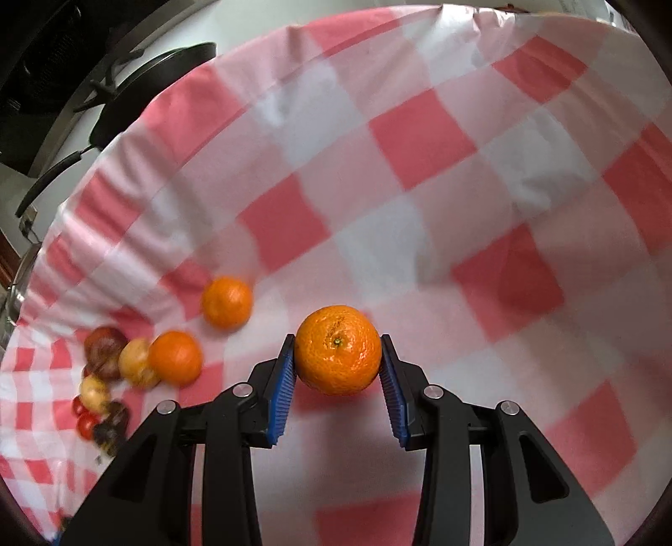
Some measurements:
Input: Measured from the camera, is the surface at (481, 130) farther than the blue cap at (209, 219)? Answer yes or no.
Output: I can't find the blue cap in this picture.
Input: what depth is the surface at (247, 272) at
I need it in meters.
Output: 0.197 m
